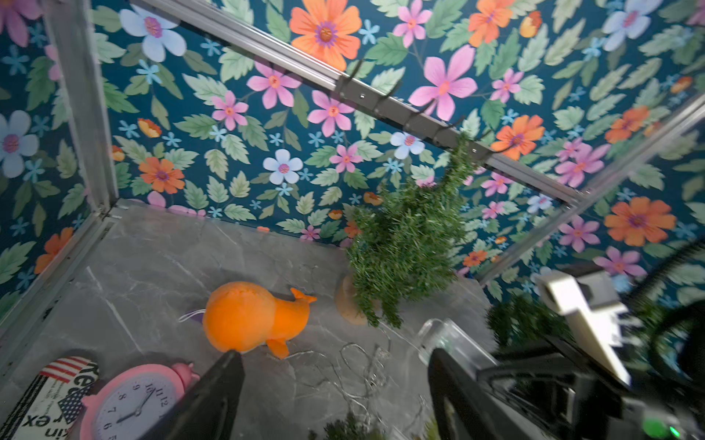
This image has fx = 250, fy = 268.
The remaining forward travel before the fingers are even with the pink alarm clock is 0.12 metres.
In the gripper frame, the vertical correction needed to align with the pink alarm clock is 0.26 metres down.
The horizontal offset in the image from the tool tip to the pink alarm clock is 0.28 metres left.
